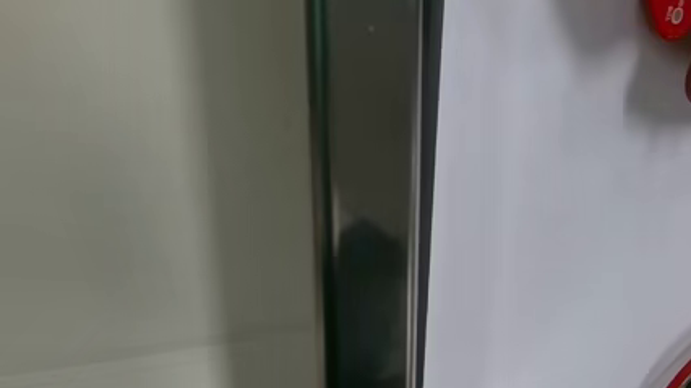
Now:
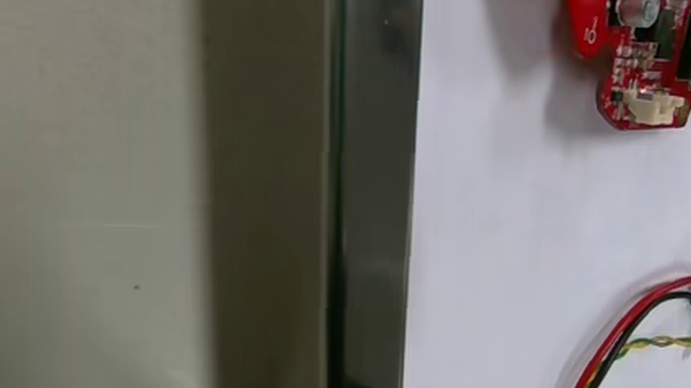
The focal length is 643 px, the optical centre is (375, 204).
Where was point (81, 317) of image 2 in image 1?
out of view
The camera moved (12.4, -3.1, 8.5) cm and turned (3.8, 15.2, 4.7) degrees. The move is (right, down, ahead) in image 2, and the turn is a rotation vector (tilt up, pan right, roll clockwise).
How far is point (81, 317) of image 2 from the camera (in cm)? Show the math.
In image 1: out of view, so can't triangulate
Depth ~ 9.1 cm
